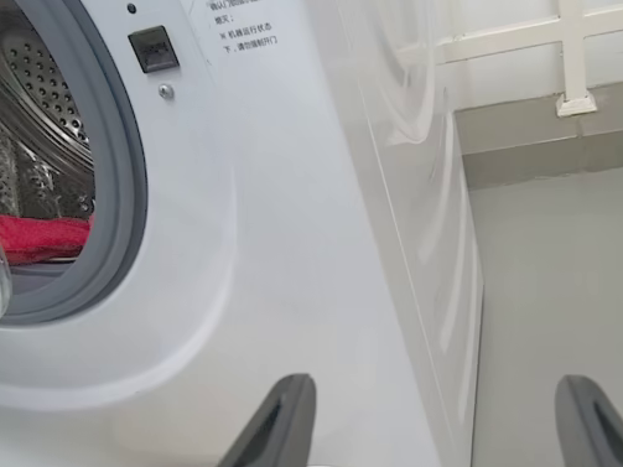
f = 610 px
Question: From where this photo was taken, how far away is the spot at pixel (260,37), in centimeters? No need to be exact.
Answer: 32 cm

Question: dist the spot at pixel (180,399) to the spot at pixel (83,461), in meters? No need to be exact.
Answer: 0.16 m

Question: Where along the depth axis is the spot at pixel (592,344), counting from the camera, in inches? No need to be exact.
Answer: 26 in

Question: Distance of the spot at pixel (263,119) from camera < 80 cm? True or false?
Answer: true

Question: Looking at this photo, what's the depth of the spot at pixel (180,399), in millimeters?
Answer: 490 mm

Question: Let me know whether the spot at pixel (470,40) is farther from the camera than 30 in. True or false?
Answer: true

